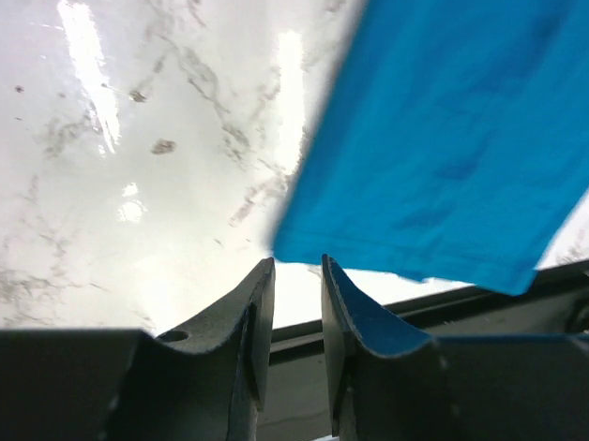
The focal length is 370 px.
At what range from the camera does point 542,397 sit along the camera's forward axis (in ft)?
0.099

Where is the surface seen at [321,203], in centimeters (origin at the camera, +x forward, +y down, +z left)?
(21.6, -1.0, -1.6)

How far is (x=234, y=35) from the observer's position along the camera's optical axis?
161mm

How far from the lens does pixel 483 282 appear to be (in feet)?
0.974

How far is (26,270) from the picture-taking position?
0.189m

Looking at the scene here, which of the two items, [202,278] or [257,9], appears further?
[202,278]

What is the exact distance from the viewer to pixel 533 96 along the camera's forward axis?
0.708 feet

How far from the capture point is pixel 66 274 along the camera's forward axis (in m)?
0.196

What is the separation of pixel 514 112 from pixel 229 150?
0.562 ft

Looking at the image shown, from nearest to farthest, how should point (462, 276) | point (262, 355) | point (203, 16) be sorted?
point (262, 355)
point (203, 16)
point (462, 276)

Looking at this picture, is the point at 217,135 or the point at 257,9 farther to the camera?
the point at 217,135

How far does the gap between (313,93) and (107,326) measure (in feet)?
0.589

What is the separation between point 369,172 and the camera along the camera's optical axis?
0.700ft

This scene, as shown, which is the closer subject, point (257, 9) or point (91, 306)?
point (257, 9)

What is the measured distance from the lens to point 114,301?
21.3cm

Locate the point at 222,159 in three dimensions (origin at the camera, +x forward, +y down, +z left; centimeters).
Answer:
(18.8, -3.1, 3.6)

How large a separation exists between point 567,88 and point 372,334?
0.761 ft

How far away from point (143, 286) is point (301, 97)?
0.450 feet

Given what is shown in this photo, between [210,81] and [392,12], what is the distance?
3.61 inches

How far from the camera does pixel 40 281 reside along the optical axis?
0.637 ft

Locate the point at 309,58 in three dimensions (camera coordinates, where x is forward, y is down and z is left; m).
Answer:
(0.174, -0.077, -0.007)

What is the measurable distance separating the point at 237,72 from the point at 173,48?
0.029 metres

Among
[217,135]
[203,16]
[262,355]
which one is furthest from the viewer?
[217,135]
